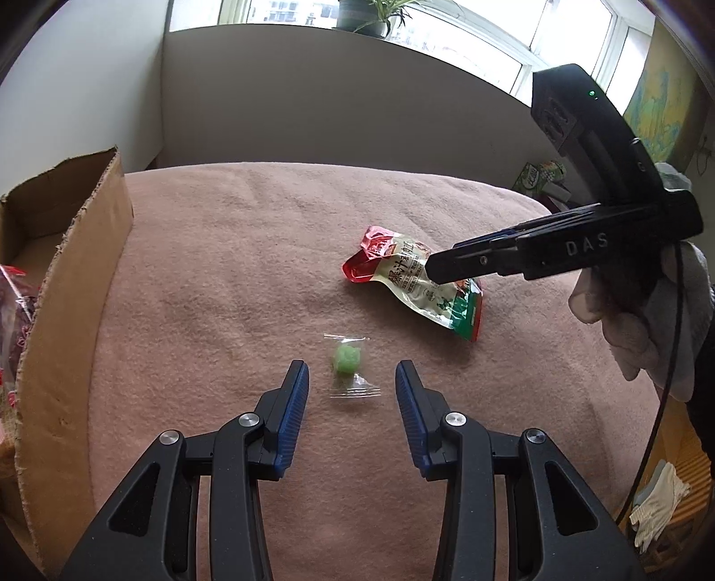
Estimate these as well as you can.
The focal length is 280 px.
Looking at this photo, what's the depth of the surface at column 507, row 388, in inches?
It's about 6.1 inches away.
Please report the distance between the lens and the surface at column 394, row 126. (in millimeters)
Approximately 600 millimeters.
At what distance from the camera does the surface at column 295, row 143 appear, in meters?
It's about 0.596 meters away.
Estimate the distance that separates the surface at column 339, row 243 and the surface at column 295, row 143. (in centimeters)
I get 54.3 centimeters.
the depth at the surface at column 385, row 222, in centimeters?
About 22.3 centimeters.
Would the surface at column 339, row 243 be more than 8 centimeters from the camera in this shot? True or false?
true
